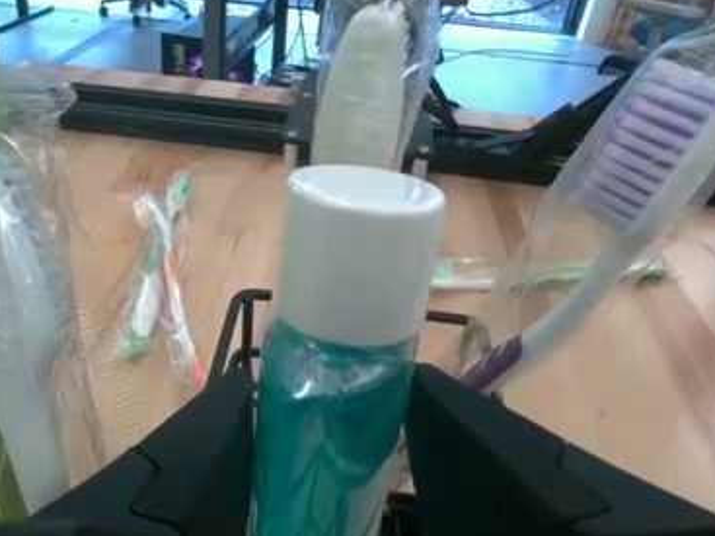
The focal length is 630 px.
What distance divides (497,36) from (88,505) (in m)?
4.372

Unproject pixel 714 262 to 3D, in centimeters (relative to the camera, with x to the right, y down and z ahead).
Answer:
(24.4, -0.4, 46.8)

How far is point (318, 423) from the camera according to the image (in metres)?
0.091

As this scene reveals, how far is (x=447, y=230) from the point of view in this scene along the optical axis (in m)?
0.461

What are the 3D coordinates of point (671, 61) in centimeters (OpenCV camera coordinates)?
(4.9, -3.2, 10.6)

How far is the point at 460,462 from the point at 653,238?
57 mm

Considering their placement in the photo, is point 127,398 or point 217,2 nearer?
point 127,398

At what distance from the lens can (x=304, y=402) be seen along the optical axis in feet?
0.296

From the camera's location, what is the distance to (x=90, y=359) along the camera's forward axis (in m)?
0.297

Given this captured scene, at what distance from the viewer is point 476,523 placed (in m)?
0.079

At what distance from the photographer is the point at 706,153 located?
0.338 feet

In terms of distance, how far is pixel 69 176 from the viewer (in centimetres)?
46.2

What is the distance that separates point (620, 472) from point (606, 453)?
0.246 meters

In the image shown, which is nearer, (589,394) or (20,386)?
(20,386)

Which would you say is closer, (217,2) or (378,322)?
(378,322)

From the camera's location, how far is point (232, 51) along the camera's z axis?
7.248 ft

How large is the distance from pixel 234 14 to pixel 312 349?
2.372 meters

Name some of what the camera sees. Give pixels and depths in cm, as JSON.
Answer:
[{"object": "tube", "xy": [330, 392], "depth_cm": 9.0}]
